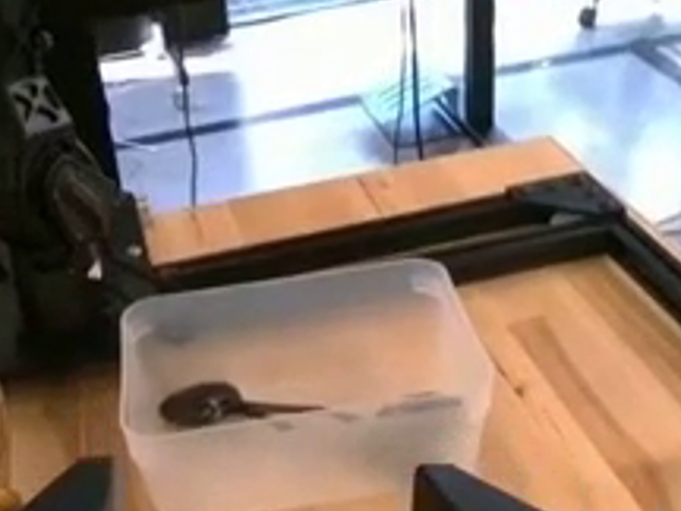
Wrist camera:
[INFO] sensor-to-surface at column 531, row 424 distance: 578 mm
[INFO] viewer distance to the surface at column 342, row 74: 3258 mm
[INFO] measured distance the surface at column 499, row 462 to the surface at column 531, row 424: 37 mm
[INFO] the surface at column 342, row 102 depth estimate: 3086 mm
[INFO] the surface at column 499, row 462 depth estimate: 551 mm
